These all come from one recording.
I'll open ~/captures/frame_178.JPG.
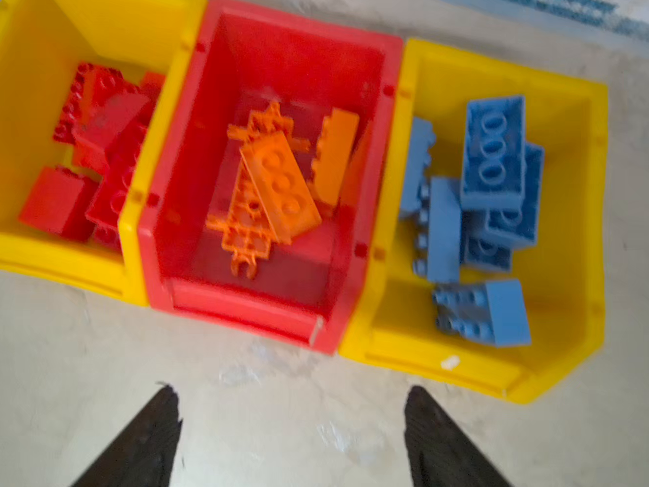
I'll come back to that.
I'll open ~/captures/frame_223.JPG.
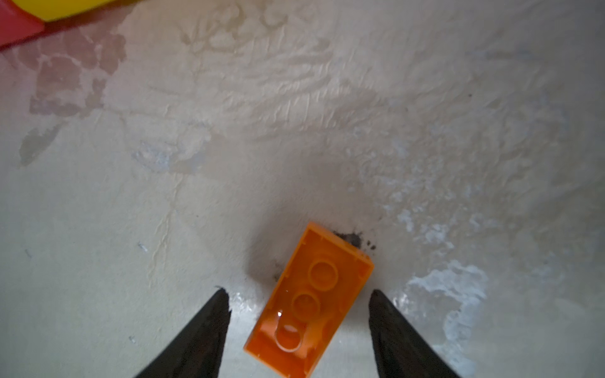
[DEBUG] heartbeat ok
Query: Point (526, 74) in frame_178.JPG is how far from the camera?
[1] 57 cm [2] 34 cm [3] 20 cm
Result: 3
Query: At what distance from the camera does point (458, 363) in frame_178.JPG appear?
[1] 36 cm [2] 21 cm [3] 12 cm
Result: 2
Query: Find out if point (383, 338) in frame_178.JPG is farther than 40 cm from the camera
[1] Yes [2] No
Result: 2
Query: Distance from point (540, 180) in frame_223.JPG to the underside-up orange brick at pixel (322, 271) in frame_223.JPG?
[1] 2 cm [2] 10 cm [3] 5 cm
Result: 2
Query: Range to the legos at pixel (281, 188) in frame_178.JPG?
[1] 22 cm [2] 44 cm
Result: 1
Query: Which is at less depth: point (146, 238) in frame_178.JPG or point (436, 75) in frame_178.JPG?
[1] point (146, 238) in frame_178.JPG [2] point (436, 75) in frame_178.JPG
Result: 1
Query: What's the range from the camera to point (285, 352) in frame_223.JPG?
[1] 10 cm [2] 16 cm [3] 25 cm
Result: 1
